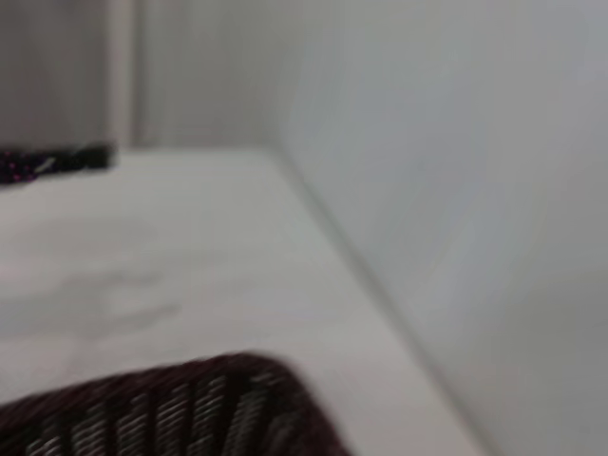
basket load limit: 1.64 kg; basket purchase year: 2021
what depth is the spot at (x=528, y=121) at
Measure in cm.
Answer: 38.4 centimeters
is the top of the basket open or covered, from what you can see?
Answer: the part of the basket in view looks open at the top, with no lid over it.
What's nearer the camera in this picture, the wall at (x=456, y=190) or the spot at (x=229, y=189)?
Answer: the wall at (x=456, y=190)
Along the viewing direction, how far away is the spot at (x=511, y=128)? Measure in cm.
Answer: 39.7 centimeters
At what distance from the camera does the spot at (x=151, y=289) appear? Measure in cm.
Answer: 53.0 centimeters
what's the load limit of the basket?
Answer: 1.64 kg
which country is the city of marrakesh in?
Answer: marrakesh is in morocco.
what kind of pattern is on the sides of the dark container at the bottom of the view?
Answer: an open, slatted weave with gaps
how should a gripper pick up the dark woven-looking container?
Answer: pinch it gently by the rim so the sides don't get bent or crushed.
